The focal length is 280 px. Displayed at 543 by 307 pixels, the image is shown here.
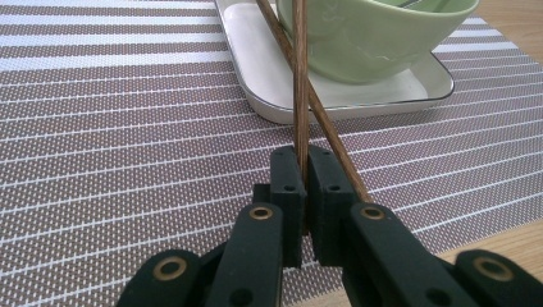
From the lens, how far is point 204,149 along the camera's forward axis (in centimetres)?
14.7

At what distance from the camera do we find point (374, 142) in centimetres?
17.2

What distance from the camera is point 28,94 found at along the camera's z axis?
0.15 metres

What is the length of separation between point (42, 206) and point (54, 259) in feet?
0.08

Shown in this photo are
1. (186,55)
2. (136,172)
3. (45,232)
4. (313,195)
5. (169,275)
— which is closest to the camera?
(169,275)

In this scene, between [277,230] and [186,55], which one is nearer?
[277,230]

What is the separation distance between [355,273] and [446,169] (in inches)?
5.20

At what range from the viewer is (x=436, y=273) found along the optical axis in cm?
5.2

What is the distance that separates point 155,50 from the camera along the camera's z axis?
7.29 inches

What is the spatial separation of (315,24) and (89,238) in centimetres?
15.0

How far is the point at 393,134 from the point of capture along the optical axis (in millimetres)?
179

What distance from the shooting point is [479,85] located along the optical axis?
0.23 meters

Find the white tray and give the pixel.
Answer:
[282,104]

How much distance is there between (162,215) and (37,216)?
0.05m

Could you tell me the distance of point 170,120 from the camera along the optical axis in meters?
0.15

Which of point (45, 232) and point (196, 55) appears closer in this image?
point (45, 232)

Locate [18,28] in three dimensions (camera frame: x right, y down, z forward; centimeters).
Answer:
(-16.0, -7.9, 17.4)

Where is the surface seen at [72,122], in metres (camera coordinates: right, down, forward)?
(-0.103, -0.016, 0.143)
